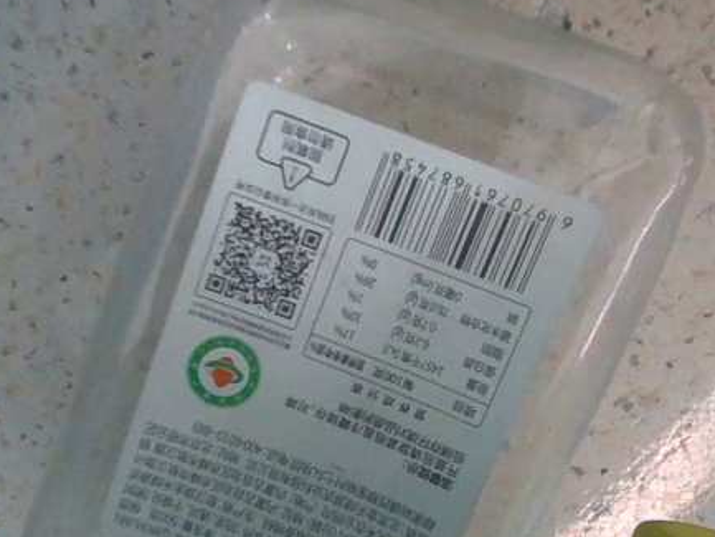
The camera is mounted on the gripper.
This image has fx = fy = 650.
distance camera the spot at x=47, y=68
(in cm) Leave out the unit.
15.8

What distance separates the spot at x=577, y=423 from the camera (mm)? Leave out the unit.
156

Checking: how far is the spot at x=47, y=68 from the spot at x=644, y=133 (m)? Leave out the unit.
0.144

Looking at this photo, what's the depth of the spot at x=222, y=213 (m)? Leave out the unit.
0.105

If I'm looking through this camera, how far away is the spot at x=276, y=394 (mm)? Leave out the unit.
108

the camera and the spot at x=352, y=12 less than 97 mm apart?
No.

